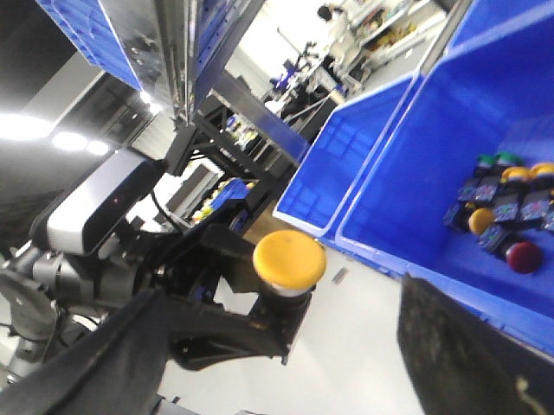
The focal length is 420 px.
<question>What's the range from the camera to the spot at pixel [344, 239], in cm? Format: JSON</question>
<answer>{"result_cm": 60}</answer>
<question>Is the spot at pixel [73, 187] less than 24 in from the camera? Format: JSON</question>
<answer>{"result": true}</answer>
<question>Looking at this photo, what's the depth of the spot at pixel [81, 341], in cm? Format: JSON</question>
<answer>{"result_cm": 8}</answer>
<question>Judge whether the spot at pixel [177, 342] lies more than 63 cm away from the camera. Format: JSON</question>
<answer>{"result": false}</answer>
